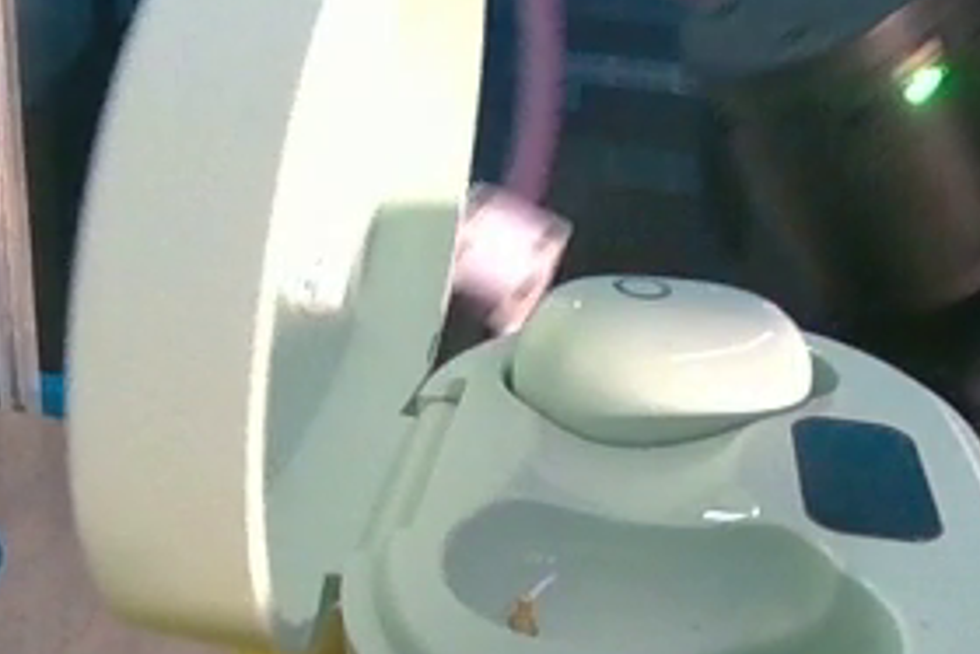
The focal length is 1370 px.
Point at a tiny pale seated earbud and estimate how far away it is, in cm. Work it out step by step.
Location: (656, 354)
Endpoints: (512, 360), (810, 360)
Size in the image = 810 - 512 = 298 px
Real size ≈ 2.1 cm
Distance = focal length · real size / size in the image = 1370 · 2.1 / 298 = 9.7 cm
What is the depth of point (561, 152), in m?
0.774
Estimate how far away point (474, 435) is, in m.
0.089
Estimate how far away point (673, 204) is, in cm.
76.8
